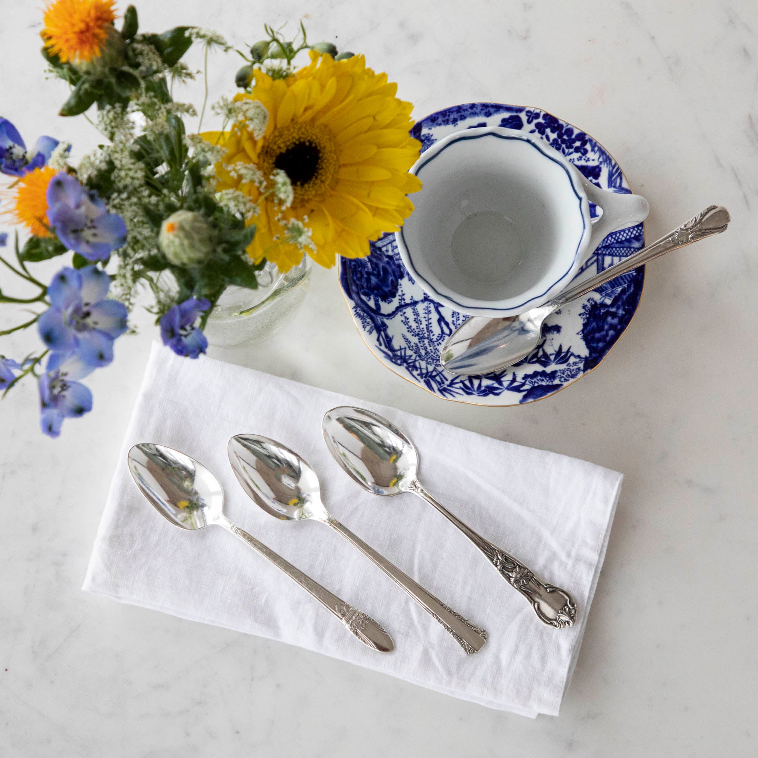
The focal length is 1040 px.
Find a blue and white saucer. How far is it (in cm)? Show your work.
Pixel: (433, 323)
Edge pixels: (394, 370), (624, 177)
Size in pixels = √((624 - 394)² + (370 - 177)²) = 300 px
Real size ≈ 13.7 cm
Depth = focal length · real size / size in pixels = 1040 · 13.7 / 300 = 47.5 cm
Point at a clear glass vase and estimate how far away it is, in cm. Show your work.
Pixel: (254, 304)
Edge pixels: (205, 324), (310, 280)
Size in pixels = √((310 - 205)² + (324 - 280)²) = 114 px
Real size ≈ 4.9 cm
Depth = focal length · real size / size in pixels = 1040 · 4.9 / 114 = 44.7 cm
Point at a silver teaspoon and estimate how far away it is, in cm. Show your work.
Pixel: (526, 328)
Edge pixels: (442, 367), (728, 212)
Size in pixels = √((728 - 442)² + (367 - 212)²) = 325 px
Real size ≈ 14.7 cm
Depth = focal length · real size / size in pixels = 1040 · 14.7 / 325 = 47.0 cm
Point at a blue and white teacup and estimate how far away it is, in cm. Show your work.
Pixel: (503, 222)
Edge pixels: (396, 235), (646, 201)
Size in pixels = √((646 - 396)² + (235 - 201)²) = 252 px
Real size ≈ 11.1 cm
Depth = focal length · real size / size in pixels = 1040 · 11.1 / 252 = 45.8 cm
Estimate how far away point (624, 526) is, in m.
0.497
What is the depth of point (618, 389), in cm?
49.9
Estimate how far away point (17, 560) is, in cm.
50.0
